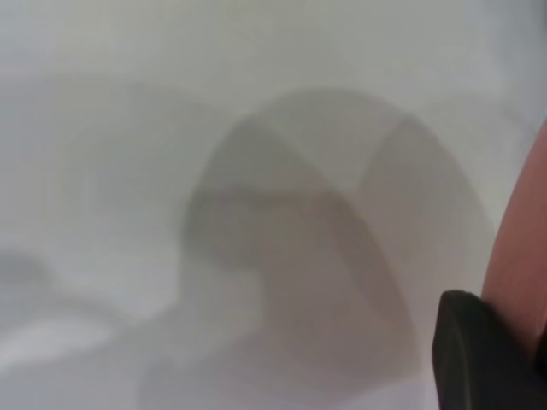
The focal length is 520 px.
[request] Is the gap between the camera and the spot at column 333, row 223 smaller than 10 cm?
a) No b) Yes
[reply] a
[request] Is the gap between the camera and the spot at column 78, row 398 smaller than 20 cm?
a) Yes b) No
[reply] a
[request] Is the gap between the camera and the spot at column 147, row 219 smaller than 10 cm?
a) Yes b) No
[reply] b
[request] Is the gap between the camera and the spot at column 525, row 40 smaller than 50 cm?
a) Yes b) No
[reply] a
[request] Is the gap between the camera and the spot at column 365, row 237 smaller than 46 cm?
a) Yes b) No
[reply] a
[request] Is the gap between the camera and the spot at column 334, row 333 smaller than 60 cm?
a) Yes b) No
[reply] a
